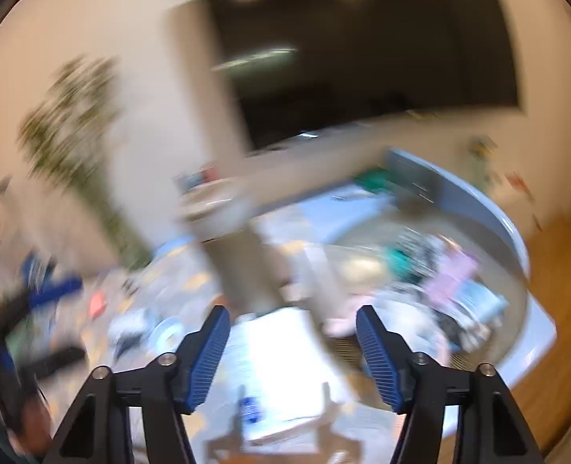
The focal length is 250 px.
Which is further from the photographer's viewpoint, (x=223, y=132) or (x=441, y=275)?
(x=223, y=132)

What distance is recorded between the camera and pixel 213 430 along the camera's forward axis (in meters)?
0.208

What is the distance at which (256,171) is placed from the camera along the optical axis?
0.585 m

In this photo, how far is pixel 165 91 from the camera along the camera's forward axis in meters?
0.435

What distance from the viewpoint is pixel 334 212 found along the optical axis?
1.675 feet

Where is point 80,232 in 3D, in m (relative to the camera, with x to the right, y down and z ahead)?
(-0.600, -0.009, 0.534)

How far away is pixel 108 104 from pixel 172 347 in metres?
0.543

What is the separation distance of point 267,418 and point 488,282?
31.2 centimetres

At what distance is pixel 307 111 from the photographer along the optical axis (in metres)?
0.440

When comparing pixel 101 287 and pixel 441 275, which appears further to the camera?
pixel 101 287

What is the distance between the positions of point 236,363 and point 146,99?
552 millimetres

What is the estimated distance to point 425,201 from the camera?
376 mm

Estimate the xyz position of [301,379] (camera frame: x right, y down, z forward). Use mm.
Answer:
(15, 135, 196)

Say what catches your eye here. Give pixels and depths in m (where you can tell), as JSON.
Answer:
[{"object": "pink pack", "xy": [451, 275], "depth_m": 0.239}, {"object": "blue cloth", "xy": [483, 295], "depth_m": 0.198}, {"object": "basket", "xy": [521, 279]}]

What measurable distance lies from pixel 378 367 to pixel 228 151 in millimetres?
553

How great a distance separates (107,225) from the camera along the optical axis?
0.492 meters

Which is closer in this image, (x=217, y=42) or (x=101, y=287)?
(x=217, y=42)

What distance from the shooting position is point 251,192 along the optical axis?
24.05 inches
